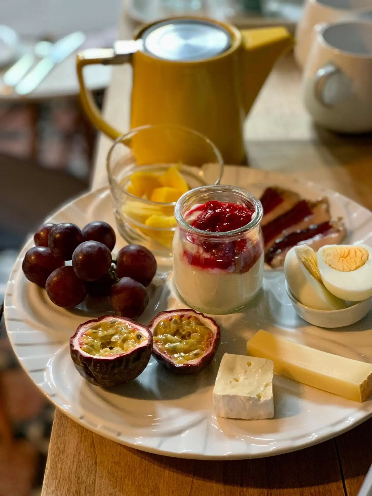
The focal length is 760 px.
**How wide is the halved passion fruit at column 110, row 350, so I know how far to open the claw?**
Approx. 1.9 inches

**Farther one, the halved passion fruit at column 110, row 350 or the teapot lid at column 185, row 39?**
The teapot lid

**Looking at the picture, what's the actual width of the glass yogurt jar at column 217, row 249?**
Approx. 2.3 inches

**In the real world, how long is the teapot lid at column 185, row 39?**
Approx. 2.8 inches

**Report the longest visible dimension of the glass yogurt jar at column 217, row 249.**
Approx. 3.3 inches

**Does the glass yogurt jar at column 217, row 249 or the yellow teapot at column 191, row 77 sit farther from the camera?**
The yellow teapot

